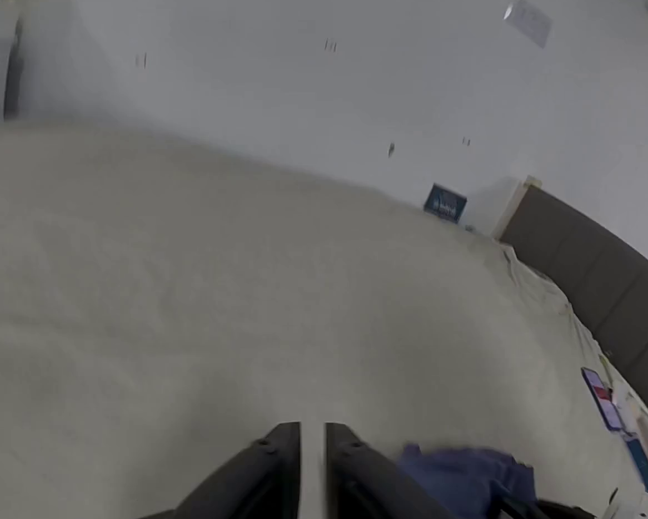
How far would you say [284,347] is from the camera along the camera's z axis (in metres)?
0.323

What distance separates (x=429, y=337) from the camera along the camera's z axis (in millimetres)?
438

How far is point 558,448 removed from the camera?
1.050 feet

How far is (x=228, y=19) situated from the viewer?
0.848 meters

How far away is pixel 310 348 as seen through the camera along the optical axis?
0.337 m

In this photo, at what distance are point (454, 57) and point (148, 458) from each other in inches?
52.50

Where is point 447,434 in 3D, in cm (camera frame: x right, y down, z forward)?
(13.9, 19.0, 29.5)

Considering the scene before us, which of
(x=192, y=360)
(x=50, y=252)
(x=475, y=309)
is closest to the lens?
(x=192, y=360)

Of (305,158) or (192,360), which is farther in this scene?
(305,158)

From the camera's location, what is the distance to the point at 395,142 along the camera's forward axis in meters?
1.110

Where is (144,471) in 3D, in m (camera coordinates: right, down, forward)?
(-0.127, 0.147, 0.164)

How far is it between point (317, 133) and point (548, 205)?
0.899 m

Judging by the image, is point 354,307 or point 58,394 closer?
point 58,394

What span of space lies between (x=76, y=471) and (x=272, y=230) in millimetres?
457

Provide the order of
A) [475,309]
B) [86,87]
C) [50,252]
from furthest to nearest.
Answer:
[86,87] > [475,309] > [50,252]

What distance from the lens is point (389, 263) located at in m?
0.600

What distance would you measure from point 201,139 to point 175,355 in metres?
0.991

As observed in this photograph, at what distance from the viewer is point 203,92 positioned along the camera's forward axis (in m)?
0.965

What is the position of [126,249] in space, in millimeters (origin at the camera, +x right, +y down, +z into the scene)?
(-255, -18, 357)

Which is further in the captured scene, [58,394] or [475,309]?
[475,309]

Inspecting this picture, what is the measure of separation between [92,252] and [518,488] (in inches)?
21.26

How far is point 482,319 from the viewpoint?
0.548m

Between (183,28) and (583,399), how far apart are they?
1.514m
